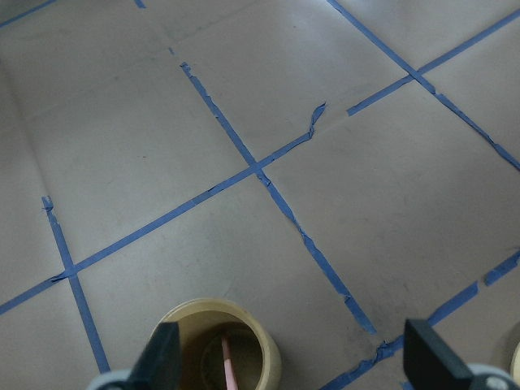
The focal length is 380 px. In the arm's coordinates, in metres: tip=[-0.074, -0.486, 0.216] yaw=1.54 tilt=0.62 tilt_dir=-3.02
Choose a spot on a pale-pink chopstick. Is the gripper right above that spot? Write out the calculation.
Pale-pink chopstick: pixel (228, 369)
Spot straight below the gripper: (301, 373)
Gap right in the image: about -0.052 m
Gap up in the image: about -0.002 m
Image right, in the arm's axes = (cos(yaw), sin(yaw)) = (cos(1.54), sin(1.54)) = (0.031, 1.000)
Image up, in the arm's axes = (-sin(yaw), cos(yaw)) = (-1.000, 0.031)
Move = gap right * image right + gap up * image up = -0.052 * (0.031, 1.000) + (-0.002) * (-1.000, 0.031) = (0.000, -0.052) m
New position = tip + move = (-0.074, -0.486) + (0.000, -0.052) = (-0.074, -0.538) m
Length of the move = sqrt(0.000^2 + (-0.052)^2) = 0.052 m
Lined up (within 0.02 m)? 0.052 >= 0.02, so no
